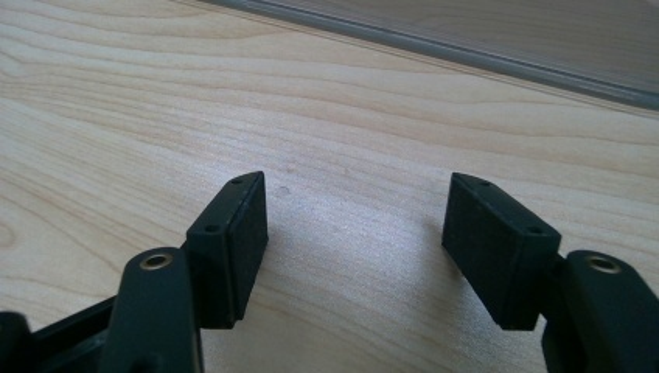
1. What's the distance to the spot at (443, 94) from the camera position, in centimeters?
14.1
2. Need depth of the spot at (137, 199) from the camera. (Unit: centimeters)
11.6
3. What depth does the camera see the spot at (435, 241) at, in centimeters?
11.0
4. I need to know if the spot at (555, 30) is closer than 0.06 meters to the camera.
No
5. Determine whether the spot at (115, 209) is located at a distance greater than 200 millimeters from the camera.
No
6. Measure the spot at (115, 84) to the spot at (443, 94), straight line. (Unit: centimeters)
13.8
